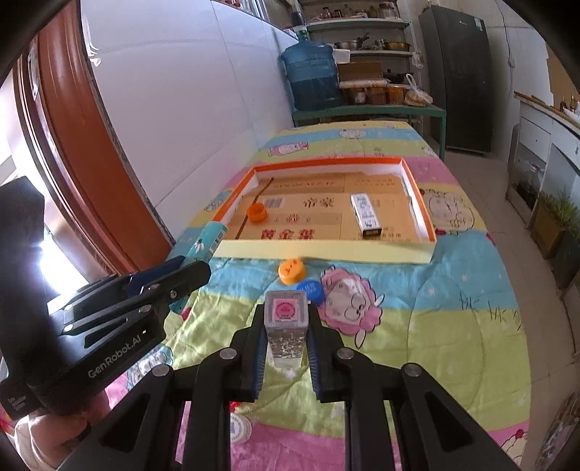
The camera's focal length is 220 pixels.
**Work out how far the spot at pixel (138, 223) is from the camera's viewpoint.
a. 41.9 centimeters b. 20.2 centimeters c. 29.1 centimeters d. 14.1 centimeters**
c.

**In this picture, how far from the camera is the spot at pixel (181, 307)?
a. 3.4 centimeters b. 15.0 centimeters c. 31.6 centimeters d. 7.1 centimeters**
b.

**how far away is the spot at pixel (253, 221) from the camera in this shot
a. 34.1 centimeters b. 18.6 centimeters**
a.

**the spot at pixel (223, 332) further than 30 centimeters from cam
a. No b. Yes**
a.

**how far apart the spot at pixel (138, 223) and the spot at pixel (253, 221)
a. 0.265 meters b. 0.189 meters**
b.

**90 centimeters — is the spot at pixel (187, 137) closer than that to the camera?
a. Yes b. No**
a.

